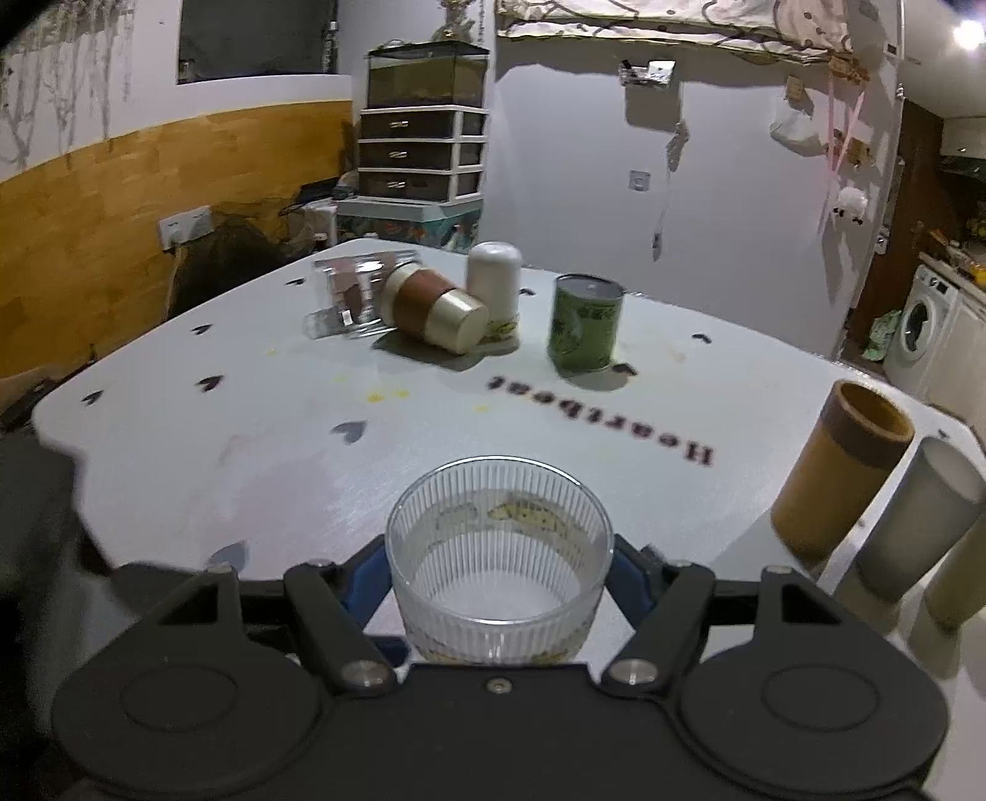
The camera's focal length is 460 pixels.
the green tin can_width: 66 millimeters
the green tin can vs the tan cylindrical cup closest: the tan cylindrical cup
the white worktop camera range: 383 millimeters
